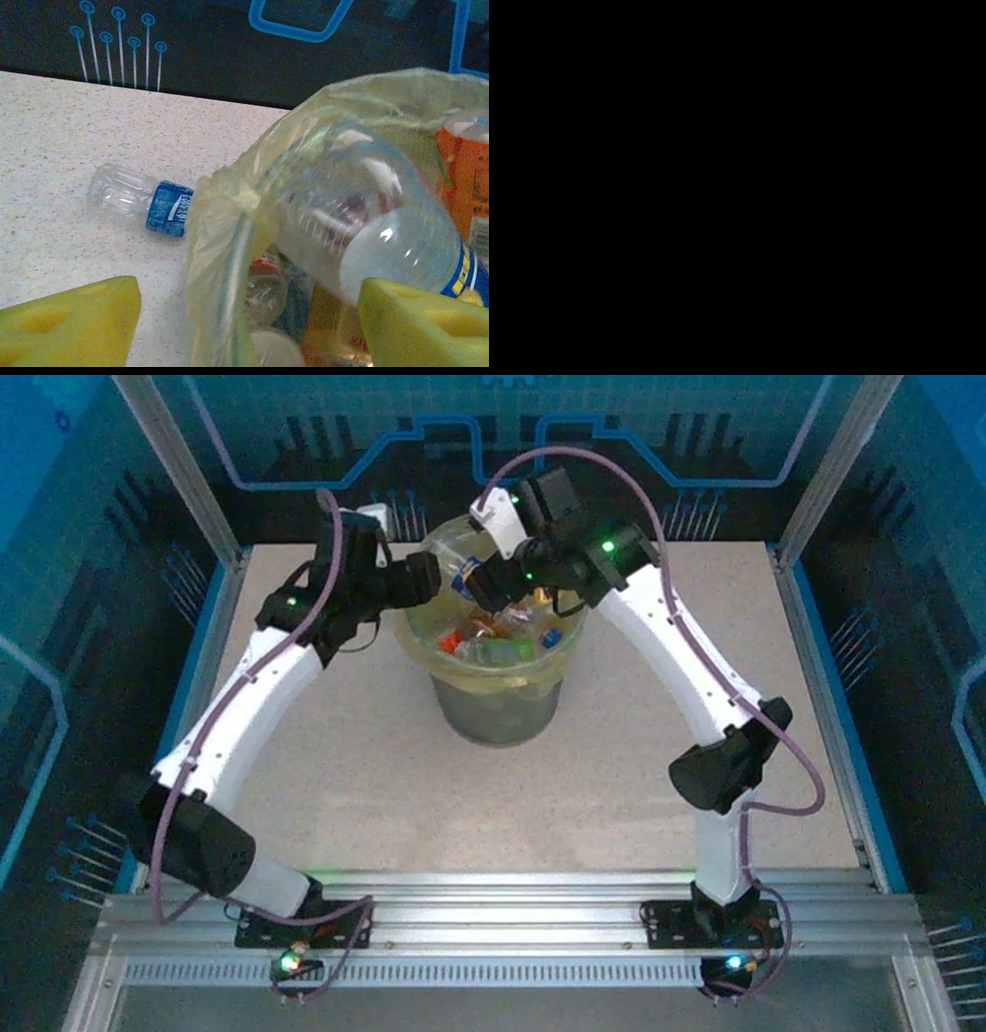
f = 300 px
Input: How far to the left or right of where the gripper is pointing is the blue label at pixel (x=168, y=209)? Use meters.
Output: left by 0.094 m
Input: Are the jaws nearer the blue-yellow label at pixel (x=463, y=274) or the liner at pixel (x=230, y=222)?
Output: the liner
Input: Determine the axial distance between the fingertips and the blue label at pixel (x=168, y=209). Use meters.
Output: 0.230 m
